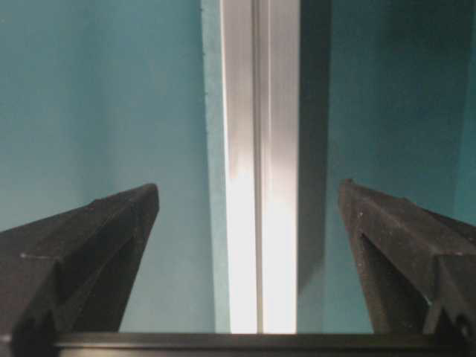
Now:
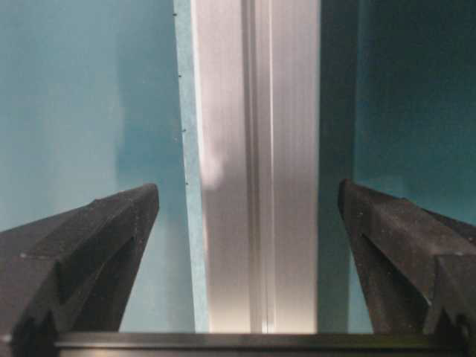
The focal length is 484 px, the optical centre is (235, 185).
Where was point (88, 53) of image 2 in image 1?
[139, 38]
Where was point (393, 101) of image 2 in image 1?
[357, 75]
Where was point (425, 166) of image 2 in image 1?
[380, 123]
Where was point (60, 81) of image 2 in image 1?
[118, 58]
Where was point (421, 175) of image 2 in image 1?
[377, 130]
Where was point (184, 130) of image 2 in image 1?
[206, 95]
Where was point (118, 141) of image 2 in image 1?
[158, 102]
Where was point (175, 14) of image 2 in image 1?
[201, 9]
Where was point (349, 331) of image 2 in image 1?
[325, 246]
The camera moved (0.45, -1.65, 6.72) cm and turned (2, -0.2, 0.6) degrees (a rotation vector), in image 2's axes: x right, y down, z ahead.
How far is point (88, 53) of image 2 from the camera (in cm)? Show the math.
Same point in image 1: (139, 38)
Lens distortion: small
With the camera's turn undone = (139, 38) rotated by (-2, 0.2, -0.6) degrees = (140, 57)
Shift in x = 140 - 88 = 52 px
Pixels from centre = 140 - 235 = -95 px
Depth = (focal length × move right - pixels from centre × move ahead) / shift = (484 × 0.45 - (-95) × 6.72) / 52 = (217.8 - (-638.4)) / 52 = 856.2 / 52 = 16.5 cm
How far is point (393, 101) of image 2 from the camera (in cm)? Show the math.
Same point in image 1: (357, 75)
Lens distortion: small
With the camera's turn undone = (357, 75) rotated by (-2, 0.2, -0.6) degrees = (357, 91)
Shift in x = 357 - 393 = -36 px
Pixels from centre = 357 - 235 = 122 px
Depth = (focal length × move right - pixels from centre × move ahead) / shift = (484 × 0.45 - 122 × 6.72) / (-36) = (217.8 - 819.84) / (-36) = -602.04 / (-36) = 16.7 cm
